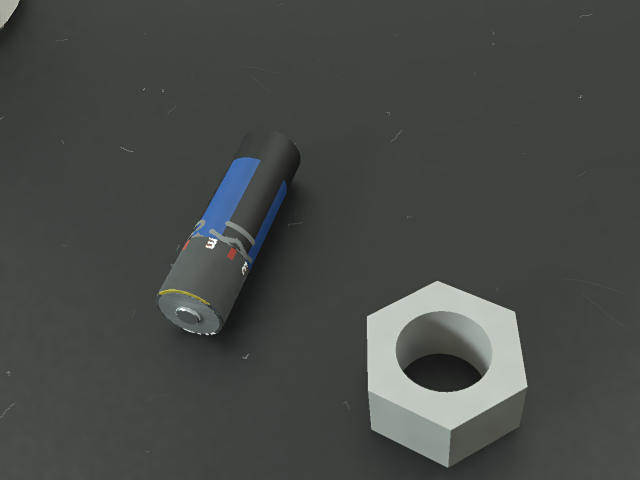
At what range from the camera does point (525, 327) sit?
0.23 meters

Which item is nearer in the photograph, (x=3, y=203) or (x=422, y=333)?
(x=422, y=333)

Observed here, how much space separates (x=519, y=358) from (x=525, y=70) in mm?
145

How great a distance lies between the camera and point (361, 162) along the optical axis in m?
0.28

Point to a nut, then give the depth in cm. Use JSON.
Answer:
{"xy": [460, 336], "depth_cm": 21.3}

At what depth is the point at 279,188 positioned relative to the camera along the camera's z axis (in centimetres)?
25.2

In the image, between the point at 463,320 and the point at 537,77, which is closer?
the point at 463,320

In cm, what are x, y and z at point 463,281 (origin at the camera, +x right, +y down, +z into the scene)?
(4.3, 1.3, 23.8)

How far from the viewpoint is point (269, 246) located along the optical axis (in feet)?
0.83

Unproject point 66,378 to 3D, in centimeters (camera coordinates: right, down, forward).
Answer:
(-7.3, 4.0, 22.8)

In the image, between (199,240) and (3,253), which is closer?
(199,240)

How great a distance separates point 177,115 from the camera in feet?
0.99

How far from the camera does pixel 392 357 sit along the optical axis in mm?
199

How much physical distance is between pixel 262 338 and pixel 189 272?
0.096 feet

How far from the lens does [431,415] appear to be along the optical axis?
18.7 centimetres

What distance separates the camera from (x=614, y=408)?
8.11 inches

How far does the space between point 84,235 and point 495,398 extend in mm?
149

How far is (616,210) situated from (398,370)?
102mm
